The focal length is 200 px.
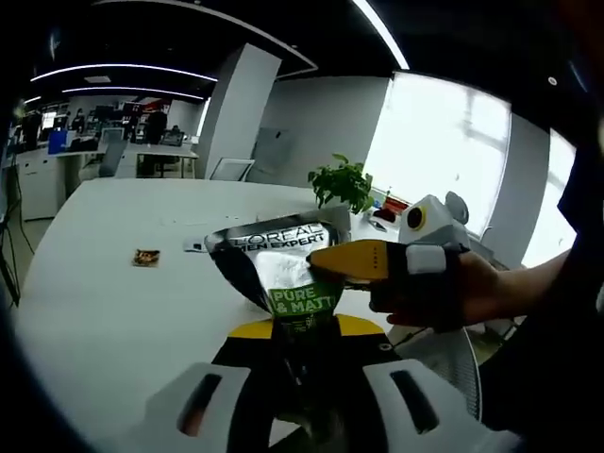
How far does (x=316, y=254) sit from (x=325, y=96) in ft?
11.212

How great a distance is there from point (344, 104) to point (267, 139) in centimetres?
164.3

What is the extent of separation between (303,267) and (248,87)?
3240mm

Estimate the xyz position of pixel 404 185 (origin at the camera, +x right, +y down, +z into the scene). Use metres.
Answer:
(1.216, -0.507, 2.243)

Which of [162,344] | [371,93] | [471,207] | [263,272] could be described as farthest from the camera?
[371,93]

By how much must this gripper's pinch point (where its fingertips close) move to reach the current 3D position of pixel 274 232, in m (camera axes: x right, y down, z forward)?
(-0.020, -0.046, 0.011)

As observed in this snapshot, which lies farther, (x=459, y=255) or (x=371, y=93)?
(x=371, y=93)

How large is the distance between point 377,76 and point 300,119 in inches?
58.43

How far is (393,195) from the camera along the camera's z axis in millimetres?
2342

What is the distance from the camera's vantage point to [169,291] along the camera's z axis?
29.3 cm

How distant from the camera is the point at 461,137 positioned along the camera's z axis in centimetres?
167.6

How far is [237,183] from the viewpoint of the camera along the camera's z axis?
123.2 centimetres

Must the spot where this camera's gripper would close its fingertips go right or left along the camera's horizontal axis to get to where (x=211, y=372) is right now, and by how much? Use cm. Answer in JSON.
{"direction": "left", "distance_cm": 3.1}

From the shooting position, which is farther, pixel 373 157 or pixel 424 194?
pixel 373 157

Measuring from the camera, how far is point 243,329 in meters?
0.090

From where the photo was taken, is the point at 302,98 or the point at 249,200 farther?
the point at 302,98

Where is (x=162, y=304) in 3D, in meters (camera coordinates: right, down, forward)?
(-0.248, 0.135, 0.259)

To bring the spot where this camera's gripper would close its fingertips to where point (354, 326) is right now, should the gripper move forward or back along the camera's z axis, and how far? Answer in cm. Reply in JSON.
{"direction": "back", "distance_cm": 3.3}

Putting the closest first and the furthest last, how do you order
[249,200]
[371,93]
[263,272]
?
1. [263,272]
2. [249,200]
3. [371,93]

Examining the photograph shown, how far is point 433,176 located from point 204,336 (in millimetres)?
2539

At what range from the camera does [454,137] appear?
5.716 feet

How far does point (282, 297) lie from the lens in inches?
4.21

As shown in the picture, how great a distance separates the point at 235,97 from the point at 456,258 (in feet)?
10.328

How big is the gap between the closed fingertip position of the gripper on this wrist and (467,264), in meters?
0.149

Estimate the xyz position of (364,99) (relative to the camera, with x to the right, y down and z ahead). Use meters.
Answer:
(0.845, -1.841, 2.399)

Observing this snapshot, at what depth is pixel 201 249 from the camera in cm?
45.0

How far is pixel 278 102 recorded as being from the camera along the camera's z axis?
3367 millimetres
